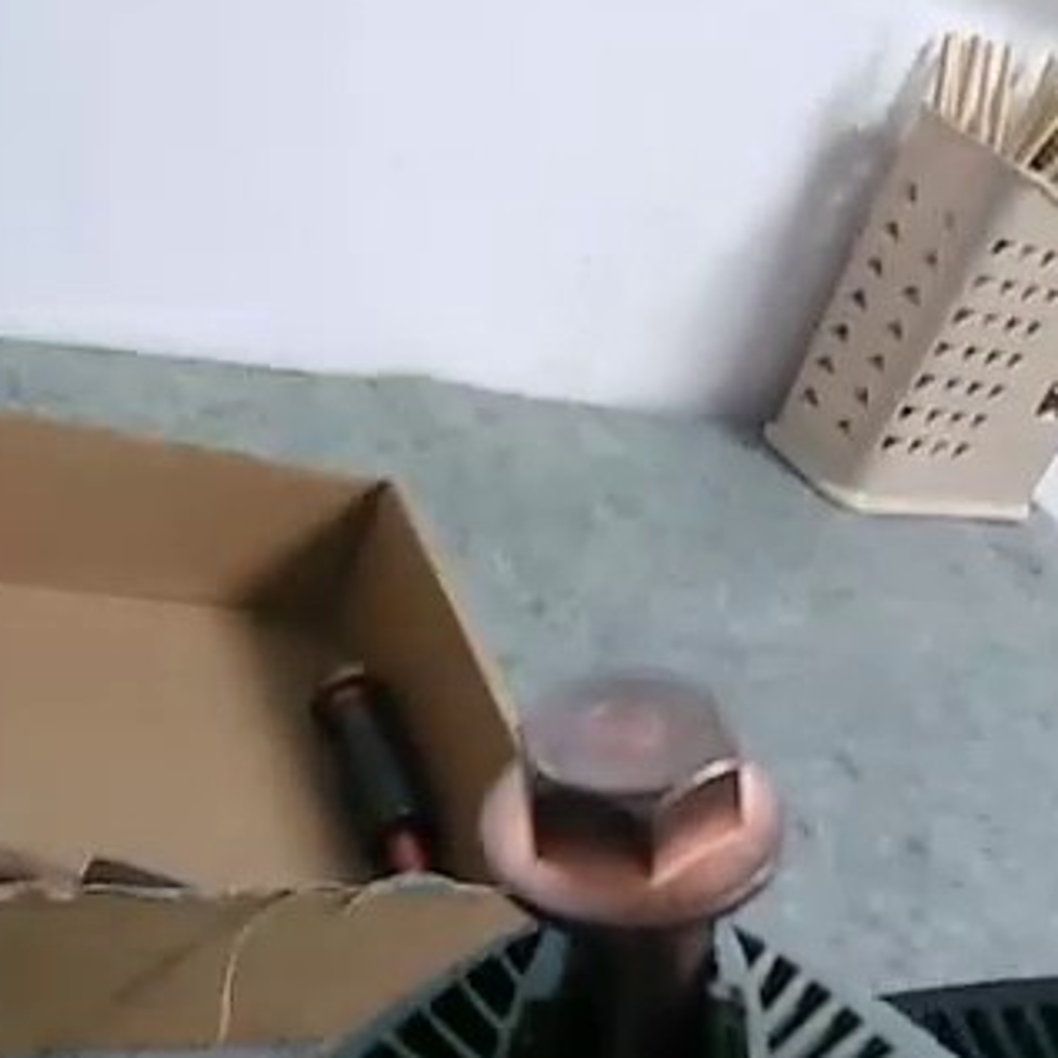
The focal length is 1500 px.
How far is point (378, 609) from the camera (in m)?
0.412
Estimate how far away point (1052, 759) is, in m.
0.576
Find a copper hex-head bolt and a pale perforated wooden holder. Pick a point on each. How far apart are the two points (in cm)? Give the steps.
Copper hex-head bolt: at (645, 812), depth: about 10.2 cm
Pale perforated wooden holder: at (996, 288), depth: about 66.6 cm
Difference across the image: about 25.5 cm
Depth difference = 66.6 - 10.2 = 56.4 cm
Distance = sqrt(difference across the image^2 + depth difference^2) = sqrt(25.5^2 + 56.4^2) = 61.9 cm
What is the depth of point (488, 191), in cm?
58.1
